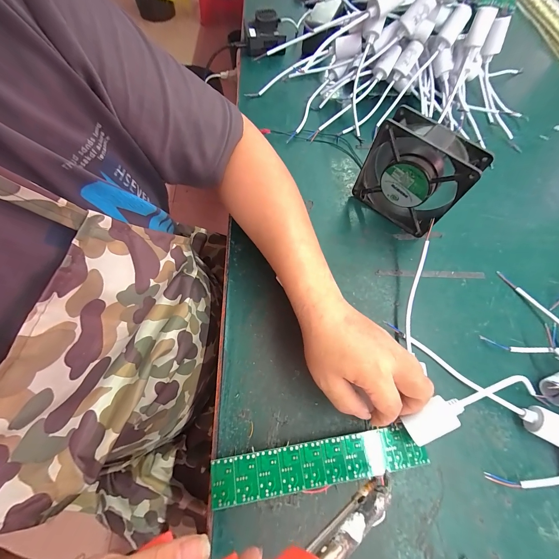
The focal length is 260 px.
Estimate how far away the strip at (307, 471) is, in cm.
24.7
